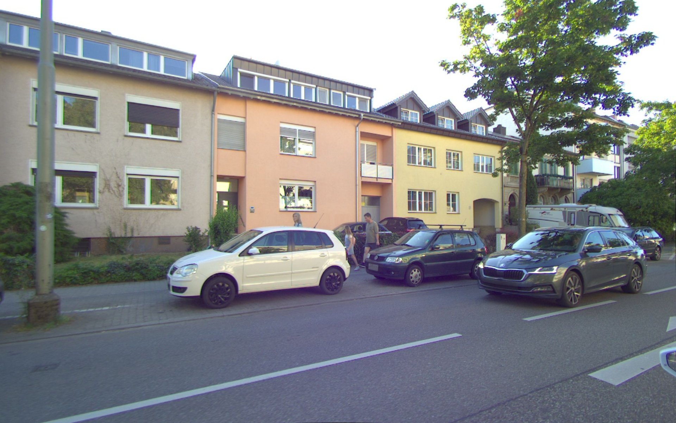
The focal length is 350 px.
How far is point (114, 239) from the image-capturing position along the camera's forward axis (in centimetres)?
1512

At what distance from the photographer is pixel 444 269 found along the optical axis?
935 cm

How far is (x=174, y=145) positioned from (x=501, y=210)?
2438cm

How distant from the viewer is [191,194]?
54.7 ft

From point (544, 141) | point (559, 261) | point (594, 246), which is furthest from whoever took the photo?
point (544, 141)

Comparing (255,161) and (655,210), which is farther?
(655,210)

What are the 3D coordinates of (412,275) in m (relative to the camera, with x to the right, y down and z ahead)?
(1.81, 1.49, 8.74)

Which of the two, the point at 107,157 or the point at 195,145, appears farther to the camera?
the point at 195,145

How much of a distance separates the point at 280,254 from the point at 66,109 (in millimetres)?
17641

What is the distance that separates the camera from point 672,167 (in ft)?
65.1

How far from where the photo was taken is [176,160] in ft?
53.8

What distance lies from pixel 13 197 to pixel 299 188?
14.0 meters

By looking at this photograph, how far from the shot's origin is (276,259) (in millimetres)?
7056

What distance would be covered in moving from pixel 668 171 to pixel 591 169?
16.9 metres

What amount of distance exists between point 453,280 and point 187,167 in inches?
524

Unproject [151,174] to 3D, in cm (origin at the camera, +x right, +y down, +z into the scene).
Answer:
(-870, -175, 1600)

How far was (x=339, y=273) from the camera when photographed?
7858mm

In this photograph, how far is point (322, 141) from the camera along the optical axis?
20.2 meters

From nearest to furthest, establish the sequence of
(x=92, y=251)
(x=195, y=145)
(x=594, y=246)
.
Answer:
(x=594, y=246)
(x=92, y=251)
(x=195, y=145)

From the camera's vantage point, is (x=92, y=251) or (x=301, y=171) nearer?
(x=92, y=251)

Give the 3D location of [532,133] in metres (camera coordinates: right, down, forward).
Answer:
(7.47, -3.00, 13.50)

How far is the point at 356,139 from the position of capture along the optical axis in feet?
70.2

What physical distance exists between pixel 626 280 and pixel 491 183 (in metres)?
21.1
